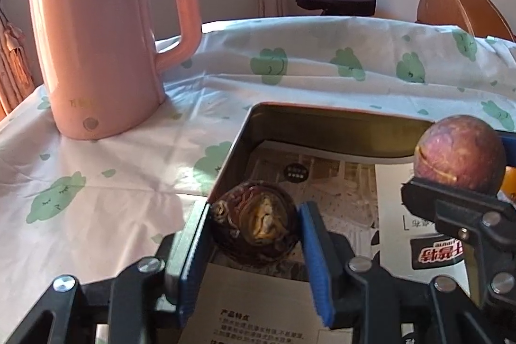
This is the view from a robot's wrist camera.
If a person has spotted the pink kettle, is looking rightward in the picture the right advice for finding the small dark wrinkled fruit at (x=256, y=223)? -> yes
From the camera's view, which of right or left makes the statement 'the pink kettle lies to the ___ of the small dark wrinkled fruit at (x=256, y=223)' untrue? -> right
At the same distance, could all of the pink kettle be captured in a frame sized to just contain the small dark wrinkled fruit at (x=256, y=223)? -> no
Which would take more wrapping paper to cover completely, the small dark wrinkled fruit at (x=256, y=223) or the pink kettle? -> the pink kettle
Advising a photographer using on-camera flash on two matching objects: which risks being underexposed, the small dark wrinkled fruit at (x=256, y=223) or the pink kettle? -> the pink kettle
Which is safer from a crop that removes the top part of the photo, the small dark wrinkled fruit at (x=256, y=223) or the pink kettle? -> the small dark wrinkled fruit
